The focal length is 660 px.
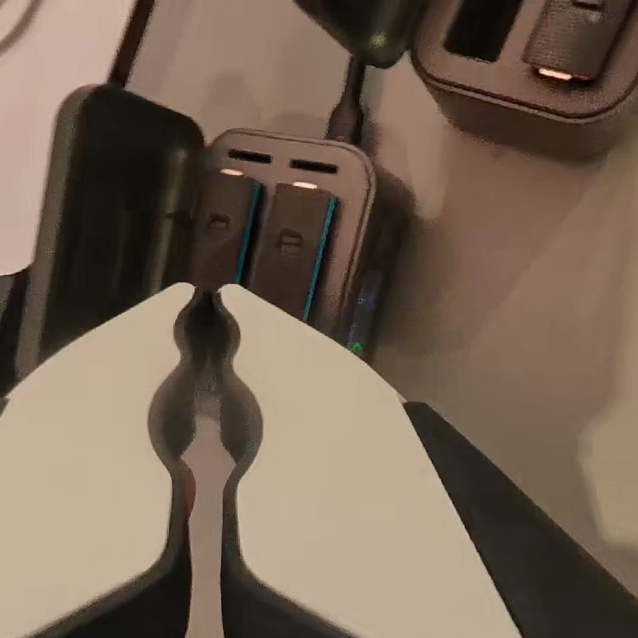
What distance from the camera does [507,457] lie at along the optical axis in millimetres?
200

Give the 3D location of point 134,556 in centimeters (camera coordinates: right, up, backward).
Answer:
(-2.0, -2.6, -6.9)

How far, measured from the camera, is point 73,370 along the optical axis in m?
0.10

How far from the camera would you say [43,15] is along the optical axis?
244mm

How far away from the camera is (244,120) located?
8.80 inches

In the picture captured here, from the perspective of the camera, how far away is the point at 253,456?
0.09 meters

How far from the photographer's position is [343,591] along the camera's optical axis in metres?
0.07

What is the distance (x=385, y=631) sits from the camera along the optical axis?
66mm

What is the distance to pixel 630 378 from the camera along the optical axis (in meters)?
0.19

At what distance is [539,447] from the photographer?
0.20 meters
